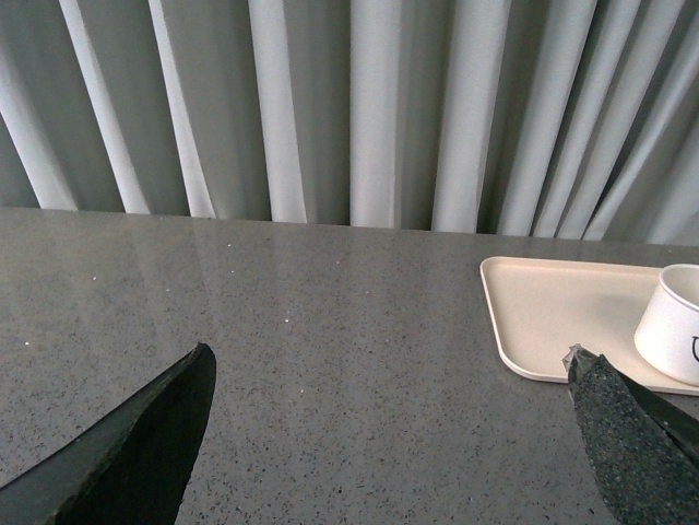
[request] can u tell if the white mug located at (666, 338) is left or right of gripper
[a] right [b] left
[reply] [a]
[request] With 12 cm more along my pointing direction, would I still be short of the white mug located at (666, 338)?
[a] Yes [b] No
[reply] [a]
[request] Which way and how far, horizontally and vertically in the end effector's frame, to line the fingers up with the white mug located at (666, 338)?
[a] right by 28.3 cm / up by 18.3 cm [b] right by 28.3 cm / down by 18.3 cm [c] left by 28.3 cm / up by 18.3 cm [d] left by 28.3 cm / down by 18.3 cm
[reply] [b]
